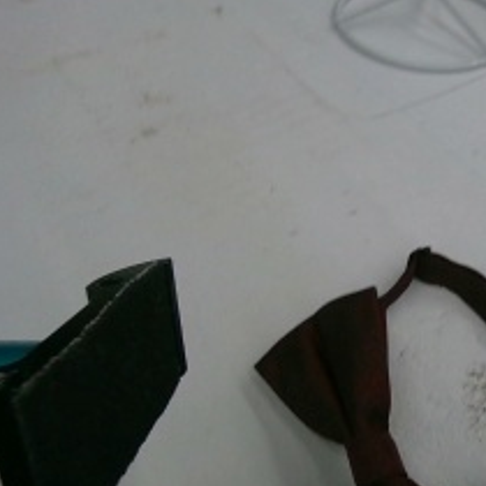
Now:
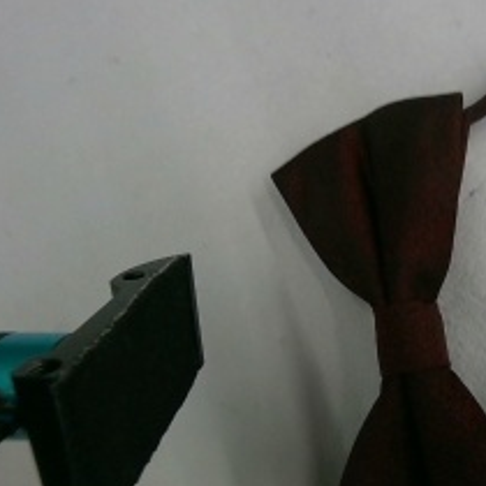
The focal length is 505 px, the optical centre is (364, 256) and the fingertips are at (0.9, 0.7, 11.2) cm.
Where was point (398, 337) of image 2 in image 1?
[365, 458]
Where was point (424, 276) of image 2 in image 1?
[375, 410]
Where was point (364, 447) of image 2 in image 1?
out of view
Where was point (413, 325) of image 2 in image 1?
[373, 447]
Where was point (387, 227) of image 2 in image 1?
[344, 386]
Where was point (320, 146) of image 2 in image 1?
[287, 339]
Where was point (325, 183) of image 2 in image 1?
[294, 364]
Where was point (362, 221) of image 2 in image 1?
[325, 386]
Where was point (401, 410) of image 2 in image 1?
out of view
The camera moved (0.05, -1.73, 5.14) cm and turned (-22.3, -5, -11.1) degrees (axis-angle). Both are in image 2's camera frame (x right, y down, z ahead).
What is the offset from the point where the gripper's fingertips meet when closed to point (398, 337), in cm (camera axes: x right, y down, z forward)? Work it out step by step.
In image 1: (365, 458)
Lens distortion: small
Without the rotation = (365, 458) rotated by (22.3, 5, 11.1) degrees = (390, 254)
Parallax in y = 254 - 337 = -83 px
Pixels from centre = 254 - 256 = -2 px
Depth = (focal length * move down - pixels from centre * move ahead) / parallax = (505 * (-1.73) - (-2) * 5.14) / (-83) = (-873.65 - (-10.28)) / (-83) = -863.37 / (-83) = 10.4 cm
Right of the camera = (x - centre x) * depth / focal length = (398 - 364) * 10.4 / 505 = 0.7 cm
Down from the camera = (y - centre y) * depth / focal length = (337 - 256) * 10.4 / 505 = 1.7 cm
Offset = (right, down, depth) - fingertips = (0.7, 1.7, 10.4) - (0.9, 0.7, 11.2) = (-0.2, 1.0, -0.8) cm
Would closing now pinch that exact spot? yes
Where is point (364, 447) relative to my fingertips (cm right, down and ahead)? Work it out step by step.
In image 1: out of view, so can't triangulate
Estimated depth ≈ 10.1 cm
Right of the camera = (x - centre x) * depth / focal length = (364 - 364) * 10.1 / 505 = 0.0 cm
Down from the camera = (y - centre y) * depth / focal length = (447 - 256) * 10.1 / 505 = 3.8 cm
Offset = (right, down, depth) - fingertips = (0.0, 3.8, 10.1) - (0.9, 0.7, 11.2) = (-0.9, 3.1, -1.1) cm
Would closing now pinch that exact spot? no
